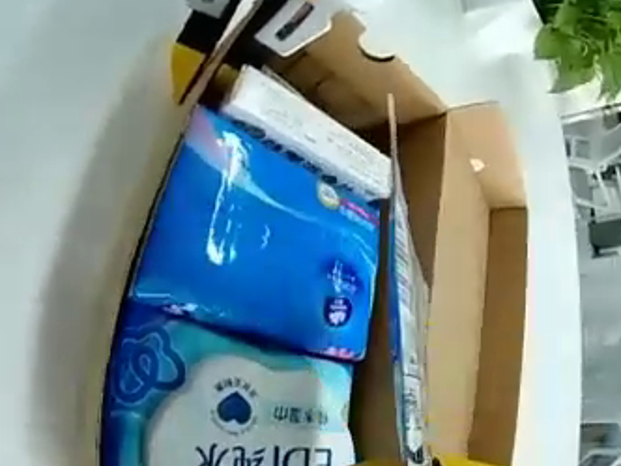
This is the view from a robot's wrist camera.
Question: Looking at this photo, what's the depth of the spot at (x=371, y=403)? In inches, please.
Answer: It's about 7.9 in away.

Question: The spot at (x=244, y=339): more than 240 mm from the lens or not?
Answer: nope

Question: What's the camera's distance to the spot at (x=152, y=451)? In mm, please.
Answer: About 129 mm from the camera.

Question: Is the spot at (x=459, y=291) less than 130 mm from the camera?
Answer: nope

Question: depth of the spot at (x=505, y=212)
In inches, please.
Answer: The depth is 14.0 in.

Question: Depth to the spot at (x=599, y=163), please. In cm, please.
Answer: Its depth is about 191.9 cm.

